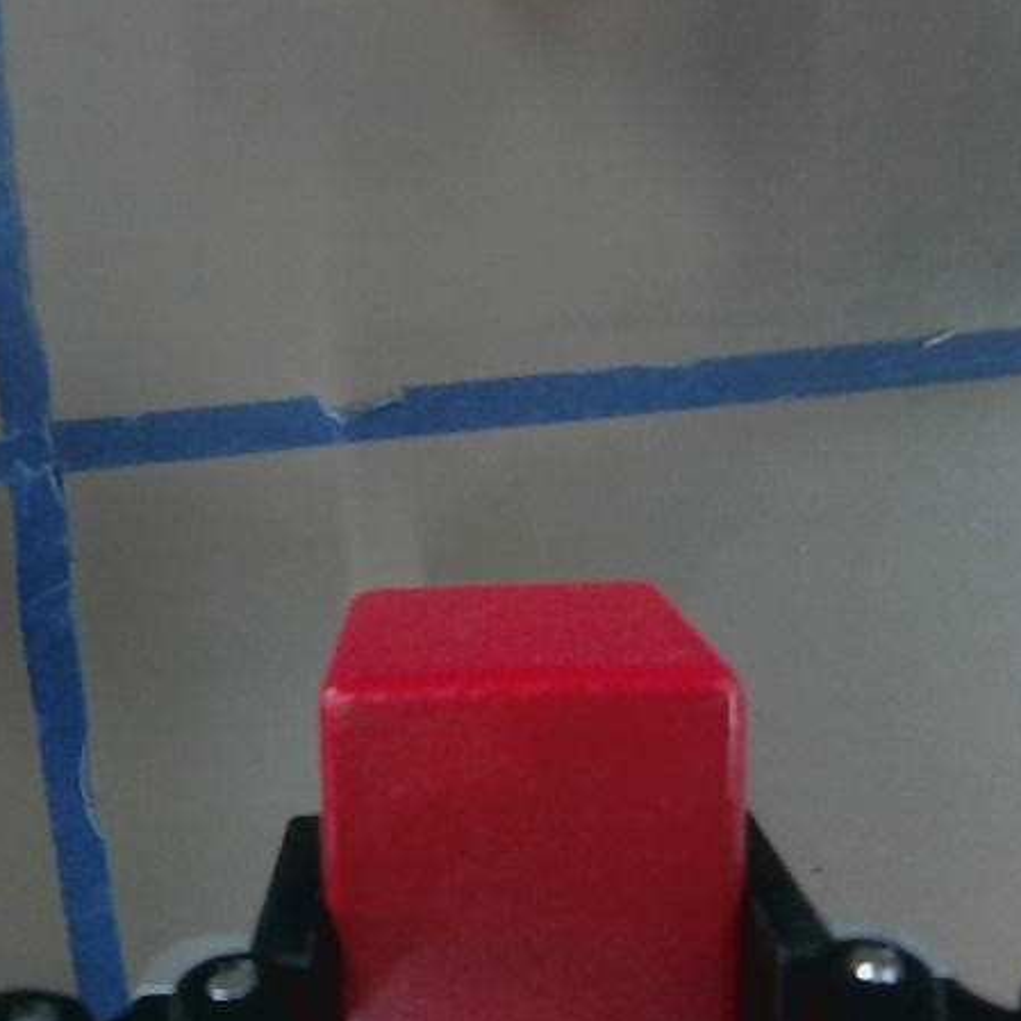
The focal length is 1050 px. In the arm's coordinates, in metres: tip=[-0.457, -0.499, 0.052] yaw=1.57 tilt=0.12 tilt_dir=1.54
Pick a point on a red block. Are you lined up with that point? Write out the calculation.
Red block: at (533, 806)
Where the gripper would land: (515, 868)
Offset right in the picture ~ -0.004 m
Offset up in the picture ~ 0.024 m
Picture right, in the arm's axes = (cos(yaw), sin(yaw)) = (cos(1.57), sin(1.57)) = (0.001, 1.000)
Picture up, in the arm's axes = (-sin(yaw), cos(yaw)) = (-1.000, 0.001)
Move = offset right * picture right + offset up * picture up = -0.004 * (0.001, 1.000) + 0.024 * (-1.000, 0.001) = (-0.024, -0.004) m
Goal = tip + move = (-0.457, -0.499) + (-0.024, -0.004) = (-0.481, -0.503) m
Distance to move = sqrt((-0.024)**2 + (-0.004)**2) = 0.024 m
Lined up (within 0.02 m)? 0.024 >= 0.02, so no
